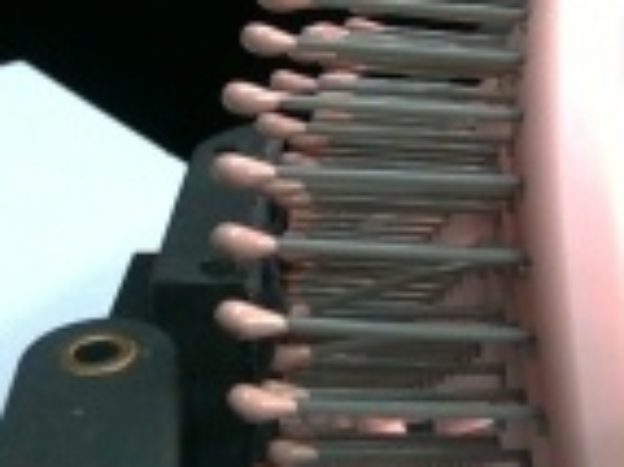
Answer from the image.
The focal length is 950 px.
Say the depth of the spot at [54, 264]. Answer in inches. around 19.2 inches
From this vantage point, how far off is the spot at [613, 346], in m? around 0.072 metres
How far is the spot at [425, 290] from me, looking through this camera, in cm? around 8.4 centimetres
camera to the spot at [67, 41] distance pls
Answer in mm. around 1567 millimetres
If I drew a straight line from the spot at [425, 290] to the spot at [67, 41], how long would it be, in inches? around 62.0 inches
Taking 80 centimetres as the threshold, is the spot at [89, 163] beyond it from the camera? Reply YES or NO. NO
